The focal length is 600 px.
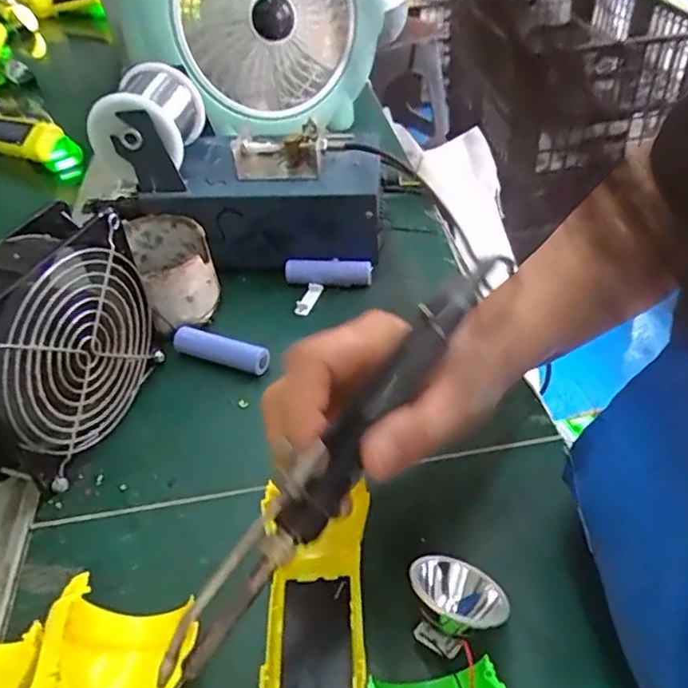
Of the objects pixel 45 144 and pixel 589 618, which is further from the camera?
pixel 45 144

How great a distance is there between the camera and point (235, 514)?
32.2 centimetres

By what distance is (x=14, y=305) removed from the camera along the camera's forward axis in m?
0.28

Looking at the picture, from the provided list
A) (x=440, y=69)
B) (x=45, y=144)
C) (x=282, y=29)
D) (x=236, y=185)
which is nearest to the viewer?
(x=236, y=185)

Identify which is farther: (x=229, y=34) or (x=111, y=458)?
(x=229, y=34)

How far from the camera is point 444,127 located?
1972mm

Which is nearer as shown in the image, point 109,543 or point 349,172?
point 109,543

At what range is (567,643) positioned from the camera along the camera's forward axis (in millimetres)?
263

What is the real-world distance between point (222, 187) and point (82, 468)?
22.3cm

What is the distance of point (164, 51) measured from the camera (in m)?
0.68

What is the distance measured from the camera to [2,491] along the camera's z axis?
337 millimetres

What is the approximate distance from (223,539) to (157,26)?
1.834 ft

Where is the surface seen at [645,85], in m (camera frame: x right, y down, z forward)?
(0.625, -0.537, 1.219)

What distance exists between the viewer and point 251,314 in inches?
17.56

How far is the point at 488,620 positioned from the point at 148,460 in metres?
0.21

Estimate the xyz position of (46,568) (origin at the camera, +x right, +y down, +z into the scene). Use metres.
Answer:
(-0.148, 0.112, 0.305)

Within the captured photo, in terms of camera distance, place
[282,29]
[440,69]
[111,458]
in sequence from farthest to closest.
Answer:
1. [440,69]
2. [282,29]
3. [111,458]

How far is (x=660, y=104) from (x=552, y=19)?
0.59 m

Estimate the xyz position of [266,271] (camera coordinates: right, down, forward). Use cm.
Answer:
(-6.2, -5.8, 48.3)

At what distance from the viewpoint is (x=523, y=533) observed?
31.4 centimetres

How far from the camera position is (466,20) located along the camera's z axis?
161.7 centimetres

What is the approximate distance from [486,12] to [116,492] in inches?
67.90

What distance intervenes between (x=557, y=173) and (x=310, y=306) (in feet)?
3.47
